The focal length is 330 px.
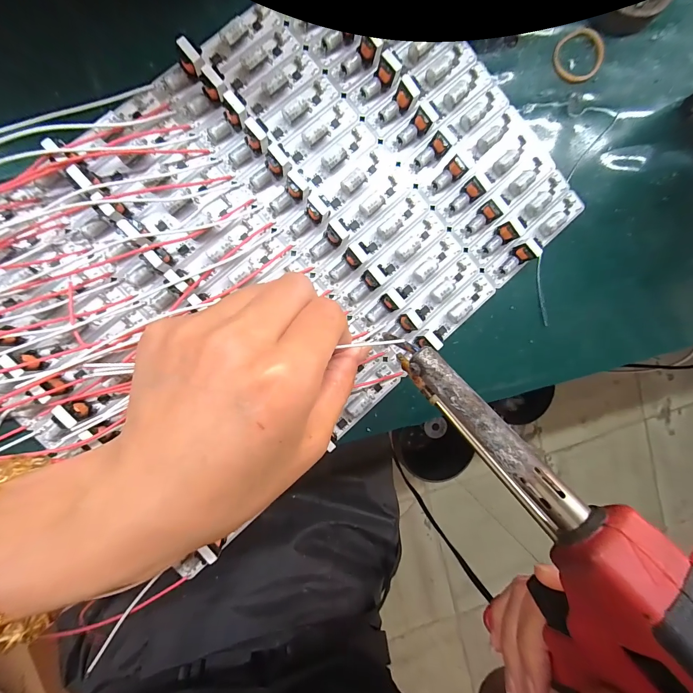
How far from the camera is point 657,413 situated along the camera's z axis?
1115mm

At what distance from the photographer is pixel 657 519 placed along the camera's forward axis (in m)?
1.117

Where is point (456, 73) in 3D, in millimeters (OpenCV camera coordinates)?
(62, -153, 184)

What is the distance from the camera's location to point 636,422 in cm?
110.3

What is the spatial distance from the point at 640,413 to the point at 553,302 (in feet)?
4.198

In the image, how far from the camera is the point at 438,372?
0.467ft

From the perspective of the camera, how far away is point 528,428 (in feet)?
3.339

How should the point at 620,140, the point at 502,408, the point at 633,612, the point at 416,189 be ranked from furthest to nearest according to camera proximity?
the point at 502,408 → the point at 620,140 → the point at 416,189 → the point at 633,612

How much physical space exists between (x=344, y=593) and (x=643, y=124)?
16.19 inches

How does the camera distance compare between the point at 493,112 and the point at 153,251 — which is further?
the point at 493,112

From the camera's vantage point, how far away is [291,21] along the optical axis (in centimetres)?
17.1

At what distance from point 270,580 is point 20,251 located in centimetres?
28.7

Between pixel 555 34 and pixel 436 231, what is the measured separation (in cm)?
14.2

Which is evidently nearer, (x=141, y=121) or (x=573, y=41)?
(x=141, y=121)

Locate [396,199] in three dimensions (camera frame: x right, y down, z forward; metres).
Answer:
(0.028, -0.081, 0.181)

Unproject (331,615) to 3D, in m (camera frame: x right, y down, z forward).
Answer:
(-0.013, 0.224, 0.273)

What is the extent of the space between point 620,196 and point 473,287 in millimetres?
119

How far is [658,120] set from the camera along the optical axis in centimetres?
20.8

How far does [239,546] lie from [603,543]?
27.2 cm

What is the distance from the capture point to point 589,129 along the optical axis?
20.2 cm

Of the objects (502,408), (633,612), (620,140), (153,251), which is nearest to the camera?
(633,612)

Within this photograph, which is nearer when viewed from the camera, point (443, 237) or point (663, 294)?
point (443, 237)

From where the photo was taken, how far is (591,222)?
202 millimetres
